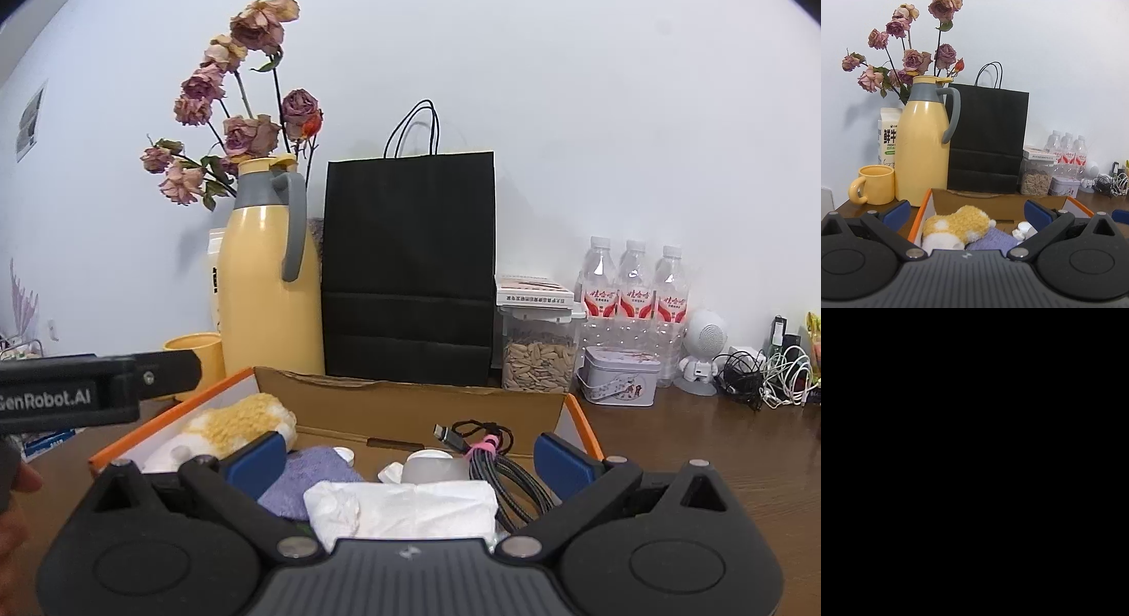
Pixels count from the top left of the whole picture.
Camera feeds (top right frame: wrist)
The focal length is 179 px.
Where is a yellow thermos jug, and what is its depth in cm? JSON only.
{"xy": [923, 145], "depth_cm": 38.8}
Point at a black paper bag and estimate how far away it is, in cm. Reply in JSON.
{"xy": [988, 141], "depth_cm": 53.8}
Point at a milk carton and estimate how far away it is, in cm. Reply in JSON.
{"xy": [889, 136], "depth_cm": 46.4}
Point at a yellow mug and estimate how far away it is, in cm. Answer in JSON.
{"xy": [873, 187], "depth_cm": 37.2}
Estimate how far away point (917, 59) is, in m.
0.39
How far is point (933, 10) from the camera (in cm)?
29.6
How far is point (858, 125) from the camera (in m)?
0.63
